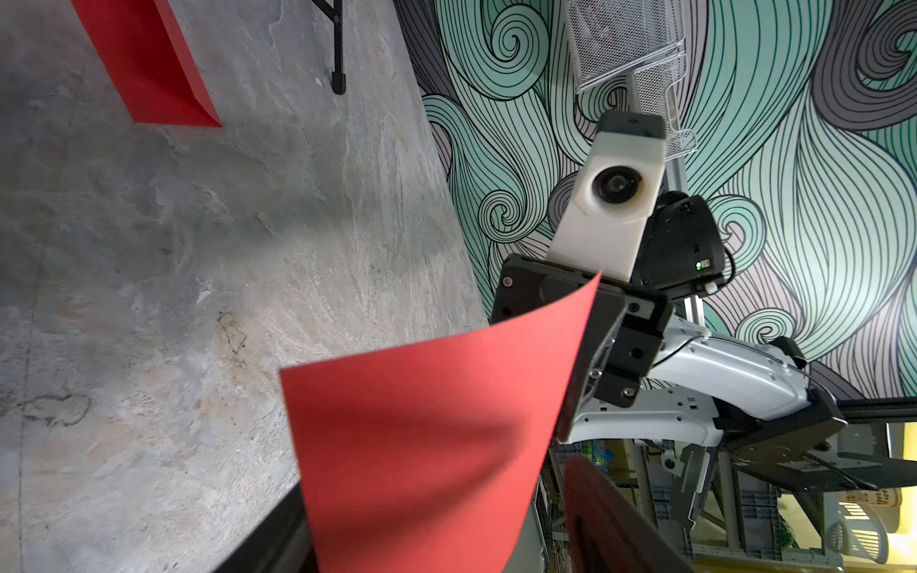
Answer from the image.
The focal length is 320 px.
wrist cam: the red paper at column 132, row 28 above or below the jaws' center line, how far
A: down: 13.9cm B: up: 13.9cm
=> B
Tell me the distance between the camera and the red paper at column 132, row 28.
A: 3.8cm B: 12.0cm C: 21.4cm D: 6.8cm
=> C
To get my fingers lined up with the red paper at column 132, row 28, which way and how far do I move sideways?
A: left: 21.4cm B: right: 21.4cm
=> A
